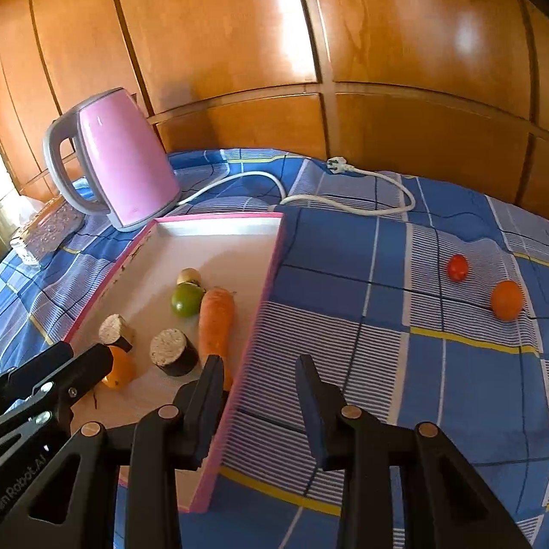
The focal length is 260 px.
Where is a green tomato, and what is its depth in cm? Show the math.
Pixel: (187, 296)
Edge pixels: (181, 317), (191, 282)
Size in the image = √((191 - 181)² + (317 - 282)²) = 36 px
True size ≈ 3.3 cm
Distance = focal length · true size / size in the image = 260 · 3.3 / 36 = 23.8 cm
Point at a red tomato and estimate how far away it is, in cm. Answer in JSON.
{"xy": [458, 267], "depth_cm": 21.2}
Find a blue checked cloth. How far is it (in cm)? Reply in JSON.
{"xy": [413, 344], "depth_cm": 19.1}
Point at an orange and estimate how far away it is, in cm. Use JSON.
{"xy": [123, 374], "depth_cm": 19.2}
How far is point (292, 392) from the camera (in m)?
0.184
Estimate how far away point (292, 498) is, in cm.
12.9
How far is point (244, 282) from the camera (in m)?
0.266
